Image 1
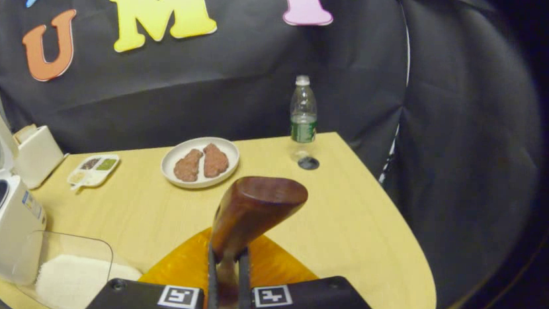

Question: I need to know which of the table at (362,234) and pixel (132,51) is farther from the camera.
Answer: pixel (132,51)

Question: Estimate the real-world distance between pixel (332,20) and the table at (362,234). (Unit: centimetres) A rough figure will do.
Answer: 73

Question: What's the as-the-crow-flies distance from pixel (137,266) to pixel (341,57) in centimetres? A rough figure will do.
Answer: 87

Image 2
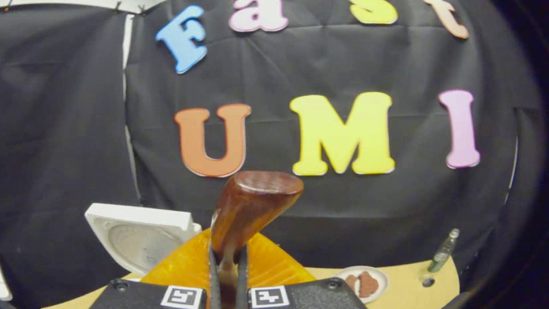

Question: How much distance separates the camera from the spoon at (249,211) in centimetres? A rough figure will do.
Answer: 8

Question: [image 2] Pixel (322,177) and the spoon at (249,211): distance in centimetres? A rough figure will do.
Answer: 67

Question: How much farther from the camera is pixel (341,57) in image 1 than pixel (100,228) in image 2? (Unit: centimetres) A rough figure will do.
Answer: 37

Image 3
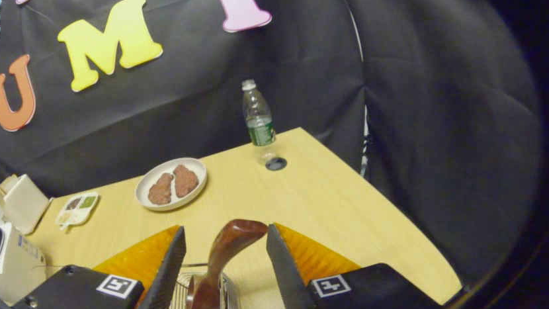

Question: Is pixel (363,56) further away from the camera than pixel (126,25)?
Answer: yes

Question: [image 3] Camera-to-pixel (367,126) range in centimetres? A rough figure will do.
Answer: 92

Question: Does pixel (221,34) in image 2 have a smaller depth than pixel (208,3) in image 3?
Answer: no

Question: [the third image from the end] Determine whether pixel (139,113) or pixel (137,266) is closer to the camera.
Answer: pixel (137,266)

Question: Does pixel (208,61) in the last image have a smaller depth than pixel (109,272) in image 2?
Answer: yes

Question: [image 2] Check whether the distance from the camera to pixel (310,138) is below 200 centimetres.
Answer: yes

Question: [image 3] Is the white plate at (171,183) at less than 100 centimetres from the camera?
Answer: yes

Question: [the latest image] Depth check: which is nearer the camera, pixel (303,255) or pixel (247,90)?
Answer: pixel (303,255)

